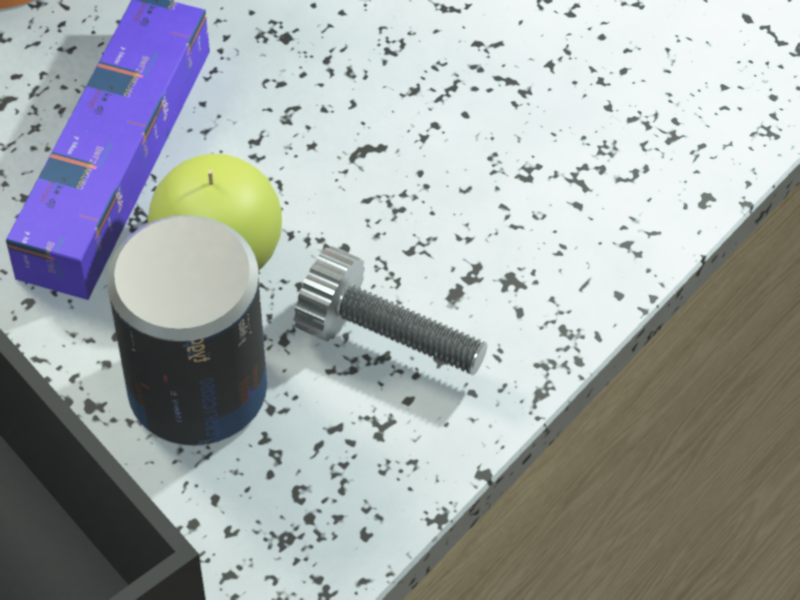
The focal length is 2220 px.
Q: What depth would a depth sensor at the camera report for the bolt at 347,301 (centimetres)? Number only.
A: 117.2
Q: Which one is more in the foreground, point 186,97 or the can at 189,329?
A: can at 189,329
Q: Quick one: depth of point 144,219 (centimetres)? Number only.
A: 123.9
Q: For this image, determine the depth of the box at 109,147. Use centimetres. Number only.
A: 121.8
